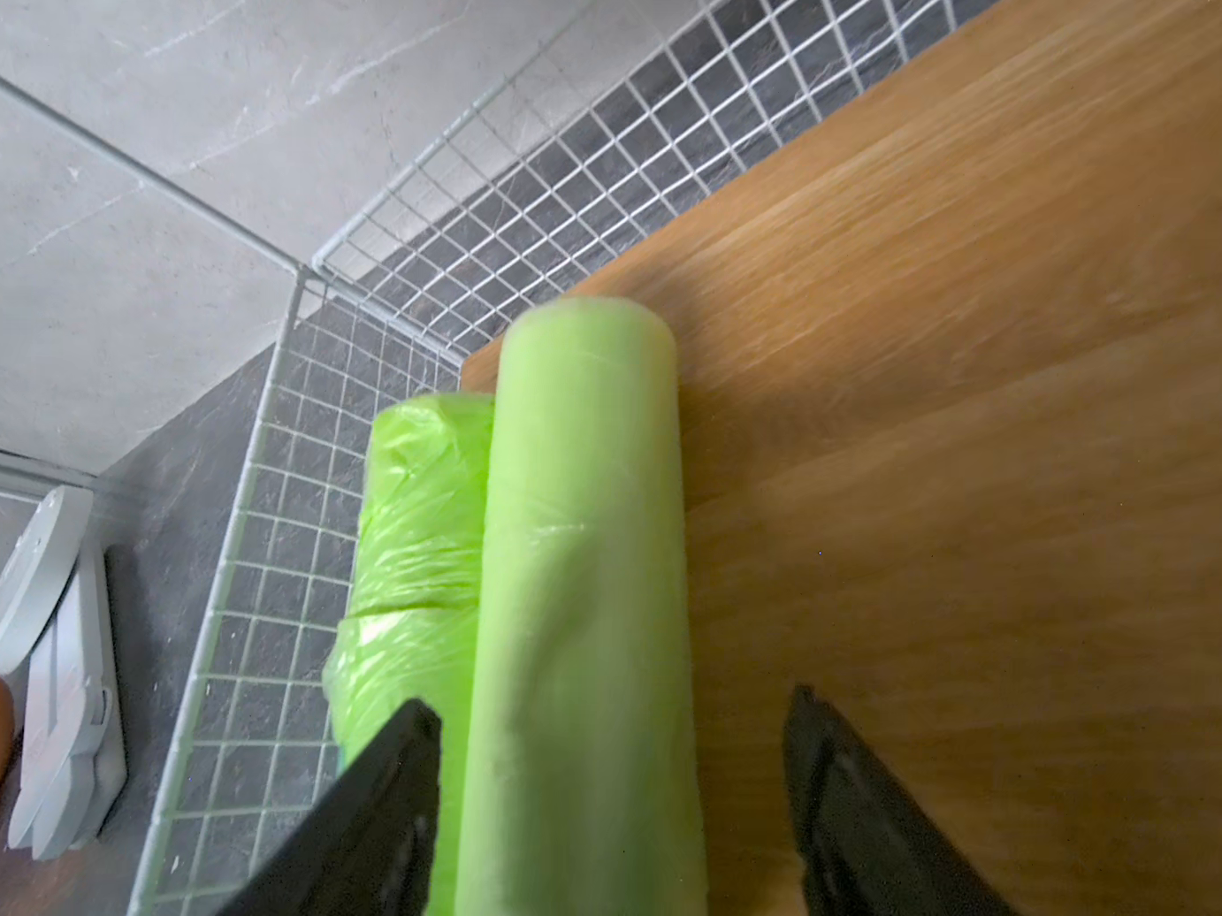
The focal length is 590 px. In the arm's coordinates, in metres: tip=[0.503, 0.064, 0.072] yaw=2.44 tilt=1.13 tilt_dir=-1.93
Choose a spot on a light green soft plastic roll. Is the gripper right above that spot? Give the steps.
Light green soft plastic roll: pixel (579, 836)
Going straight down, the gripper lands at: (700, 734)
Gap right in the picture ≈ -0.013 m
Gap up in the picture ≈ -0.015 m
Picture right, in the arm's axes = (cos(yaw), sin(yaw)) = (cos(2.44), sin(2.44)) = (-0.764, 0.645)
Picture up, in the arm's axes = (-sin(yaw), cos(yaw)) = (-0.645, -0.764)
Move = gap right × picture right + gap up × picture up = -0.013 × (-0.764, 0.645) + (-0.015) × (-0.645, -0.764) = (0.020, 0.003) m
Goal = tip + move = (0.503, 0.064) + (0.020, 0.003) = (0.523, 0.067) m
Distance to move = √(0.020² + 0.003²) = 0.02022 m
Lined up (within 0.02 m)? 0.02022 ≥ 0.02, so no
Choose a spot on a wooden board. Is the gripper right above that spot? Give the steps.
Wooden board: pixel (1087, 324)
Going straight down, the gripper lands at: (700, 734)
Gap right in the picture ≈ 0.083 m
Gap up in the picture ≈ 0.063 m
Picture right, in the arm's axes = (cos(yaw), sin(yaw)) = (cos(2.44), sin(2.44)) = (-0.764, 0.645)
Picture up, in the arm's axes = (-sin(yaw), cos(yaw)) = (-0.645, -0.764)
Move = gap right × picture right + gap up × picture up = 0.083 × (-0.764, 0.645) + 0.063 × (-0.645, -0.764) = (-0.104, 0.005) m
Goal = tip + move = (0.503, 0.064) + (-0.104, 0.005) = (0.399, 0.069) m
Distance to move = √((-0.104)² + 0.005²) = 0.104 m
Lined up (within 0.02 m)? 0.104 ≥ 0.02, so no
